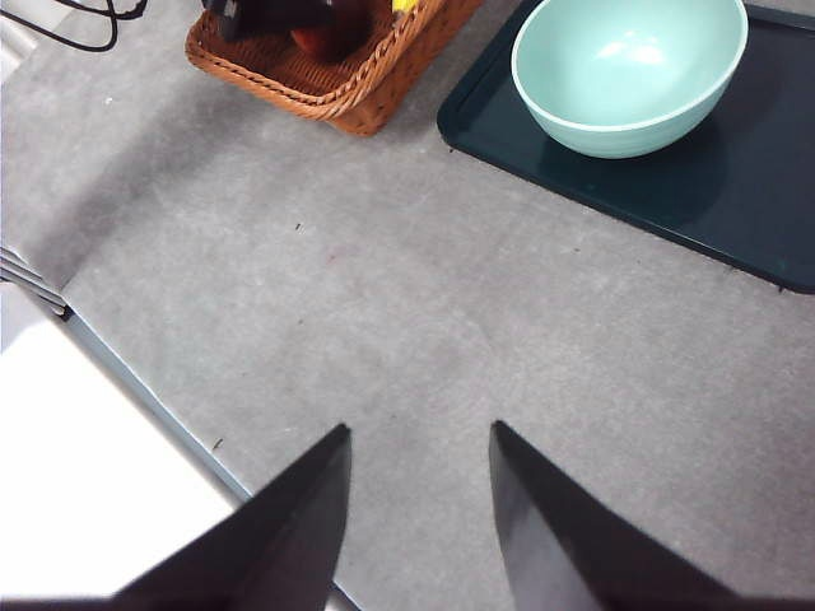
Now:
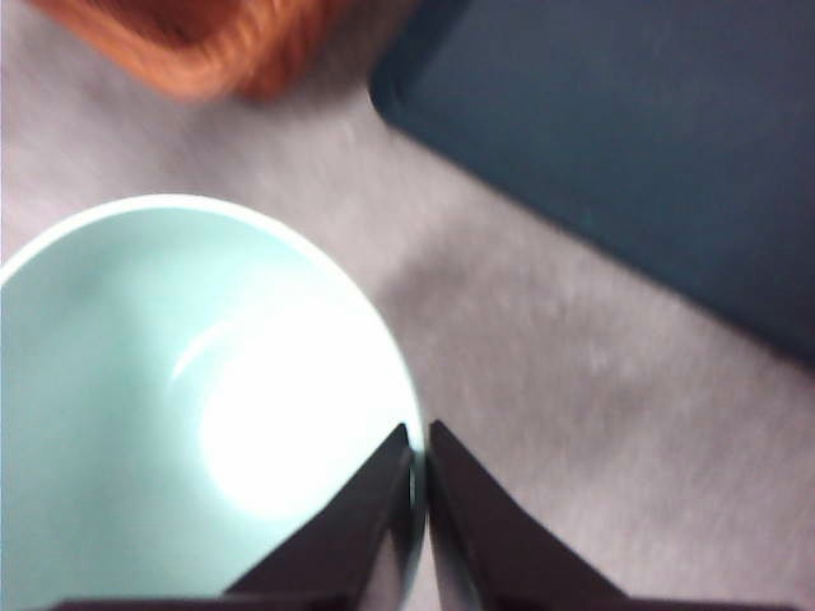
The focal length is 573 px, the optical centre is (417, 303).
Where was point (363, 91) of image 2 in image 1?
[434, 126]
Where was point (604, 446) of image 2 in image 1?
[606, 337]
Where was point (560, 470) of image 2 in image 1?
[574, 356]
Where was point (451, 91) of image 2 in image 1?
[494, 120]
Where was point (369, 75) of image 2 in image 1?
[437, 114]
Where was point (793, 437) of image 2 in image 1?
[747, 320]
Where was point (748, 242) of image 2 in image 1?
[705, 194]
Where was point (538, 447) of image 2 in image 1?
[557, 342]
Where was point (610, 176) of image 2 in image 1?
[606, 162]
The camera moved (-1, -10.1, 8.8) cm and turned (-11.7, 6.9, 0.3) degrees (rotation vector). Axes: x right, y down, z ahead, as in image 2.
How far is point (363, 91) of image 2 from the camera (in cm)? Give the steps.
Match in image 1: (434, 126)
Lens distortion: small
With the camera's turn undone = (434, 126) rotated by (11.7, -6.9, -0.3) degrees = (362, -14)
Shift in y = -14 - 91 = -105 px
Pixels from centre = -14 - 303 = -317 px
Depth = (focal length * move down - pixels from centre * move ahead) / shift = (573 * (-10.1) - (-317) * 8.8) / (-105) = (-5787.3 - (-2789.6)) / (-105) = -2997.7 / (-105) = 28.5 cm
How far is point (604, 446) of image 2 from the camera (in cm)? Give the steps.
Match in image 1: (606, 337)
Lens distortion: small
With the camera's turn undone = (606, 337) rotated by (11.7, -6.9, -0.3) degrees = (533, 219)
Shift in y = 219 - 446 = -227 px
Pixels from centre = 219 - 303 = -84 px
Depth = (focal length * move down - pixels from centre * move ahead) / shift = (573 * (-10.1) - (-84) * 8.8) / (-227) = (-5787.3 - (-739.2)) / (-227) = -5048.1 / (-227) = 22.2 cm
